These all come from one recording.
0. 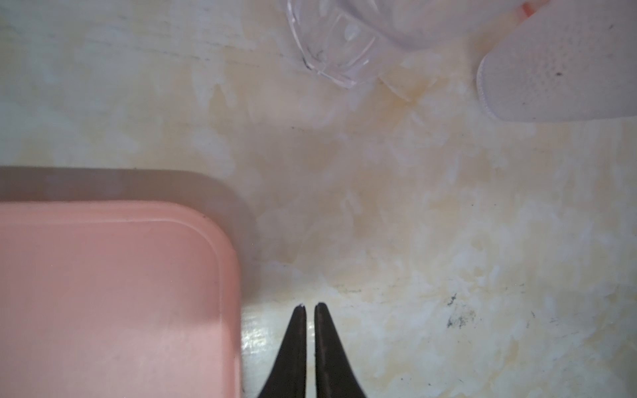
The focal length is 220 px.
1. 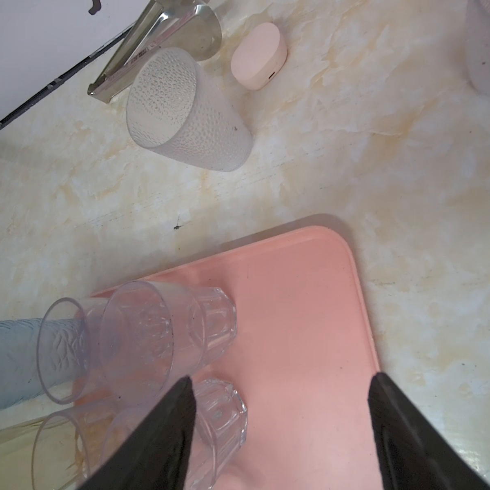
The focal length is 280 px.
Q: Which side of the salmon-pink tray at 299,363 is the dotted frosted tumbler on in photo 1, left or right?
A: left
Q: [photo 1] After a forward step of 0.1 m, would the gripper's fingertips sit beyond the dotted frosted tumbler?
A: no
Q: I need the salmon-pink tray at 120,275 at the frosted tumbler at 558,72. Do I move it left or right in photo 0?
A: right
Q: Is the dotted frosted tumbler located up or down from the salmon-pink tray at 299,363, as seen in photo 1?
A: up
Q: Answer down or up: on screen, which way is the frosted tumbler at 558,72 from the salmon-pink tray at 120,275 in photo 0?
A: up
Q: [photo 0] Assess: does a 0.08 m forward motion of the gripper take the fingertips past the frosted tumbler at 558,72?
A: yes
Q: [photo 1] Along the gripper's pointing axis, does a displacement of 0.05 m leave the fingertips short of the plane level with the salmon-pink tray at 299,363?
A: yes
